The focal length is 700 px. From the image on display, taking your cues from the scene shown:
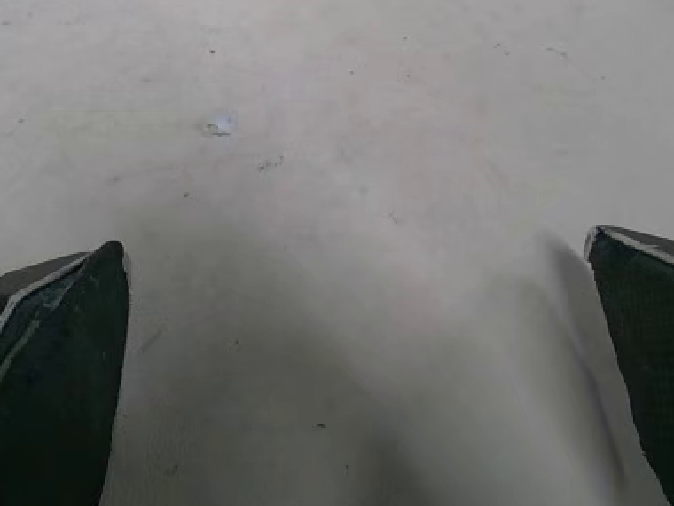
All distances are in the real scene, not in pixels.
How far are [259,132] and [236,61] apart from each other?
0.019 m

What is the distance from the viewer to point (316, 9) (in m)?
0.145

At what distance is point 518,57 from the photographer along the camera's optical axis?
14.3cm

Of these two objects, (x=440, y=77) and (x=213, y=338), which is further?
(x=440, y=77)

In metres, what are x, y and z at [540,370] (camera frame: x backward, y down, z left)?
(-0.105, 0.017, -0.030)

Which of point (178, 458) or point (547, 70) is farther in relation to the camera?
point (547, 70)

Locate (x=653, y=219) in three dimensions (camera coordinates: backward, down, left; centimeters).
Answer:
(-12.2, -0.6, -5.4)

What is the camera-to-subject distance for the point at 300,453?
0.095 meters

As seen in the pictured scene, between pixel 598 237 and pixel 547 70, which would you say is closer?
pixel 598 237

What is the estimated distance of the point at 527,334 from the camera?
108 millimetres

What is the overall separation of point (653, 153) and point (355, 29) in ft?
0.204

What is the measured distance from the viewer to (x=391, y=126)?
129 mm

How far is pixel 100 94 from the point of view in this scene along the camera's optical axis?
0.414 feet

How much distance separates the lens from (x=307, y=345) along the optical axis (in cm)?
10.4

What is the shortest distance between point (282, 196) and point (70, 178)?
0.036 metres

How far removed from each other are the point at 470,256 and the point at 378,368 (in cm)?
2.6

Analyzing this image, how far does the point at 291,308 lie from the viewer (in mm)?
107

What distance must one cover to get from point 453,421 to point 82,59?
0.311ft

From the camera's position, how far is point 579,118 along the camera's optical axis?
5.31 inches

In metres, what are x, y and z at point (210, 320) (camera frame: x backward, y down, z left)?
(-0.104, 0.010, 0.019)

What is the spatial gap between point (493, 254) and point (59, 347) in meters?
0.070
